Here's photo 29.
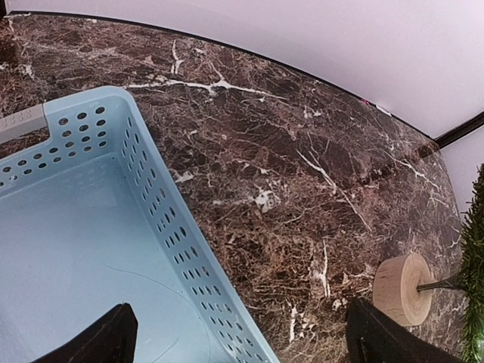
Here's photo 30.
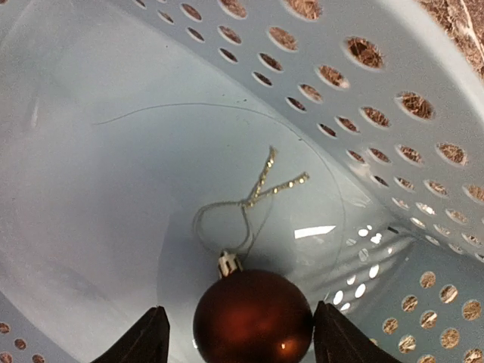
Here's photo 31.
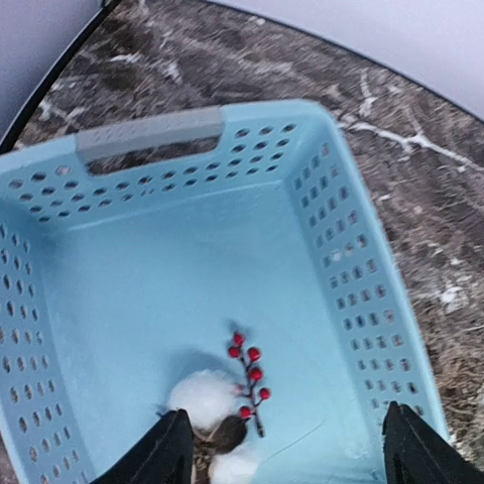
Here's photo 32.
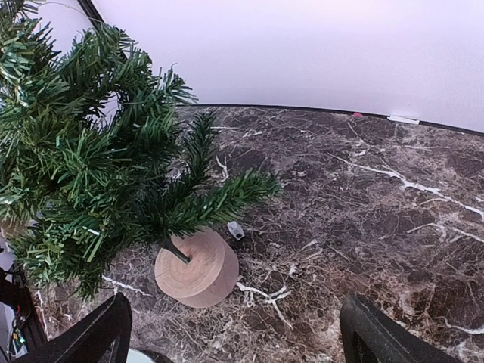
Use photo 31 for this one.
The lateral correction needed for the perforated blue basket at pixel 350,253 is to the right.
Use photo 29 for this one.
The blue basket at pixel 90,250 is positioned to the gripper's left.
